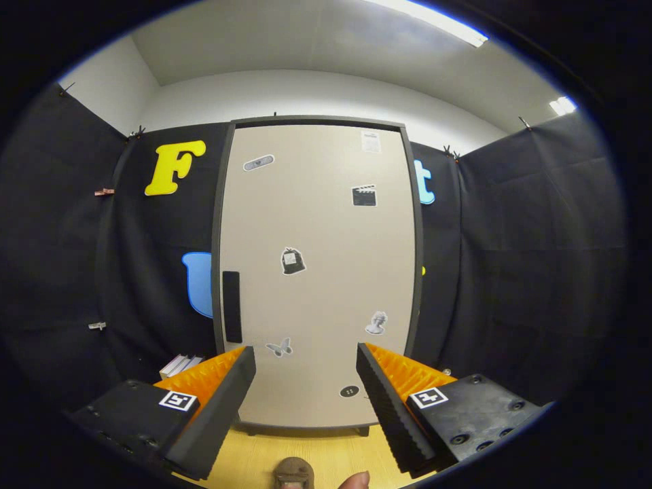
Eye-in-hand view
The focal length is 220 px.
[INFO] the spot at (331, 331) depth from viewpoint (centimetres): 36.1
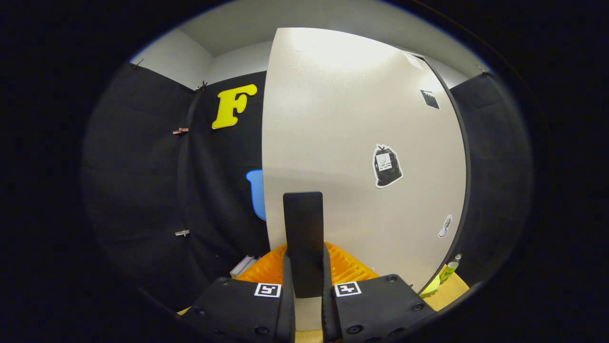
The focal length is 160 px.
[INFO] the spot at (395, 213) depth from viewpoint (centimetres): 17.5
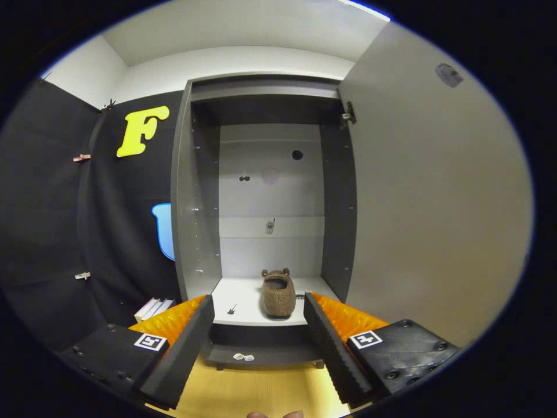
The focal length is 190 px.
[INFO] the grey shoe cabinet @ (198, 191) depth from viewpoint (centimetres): 41.6
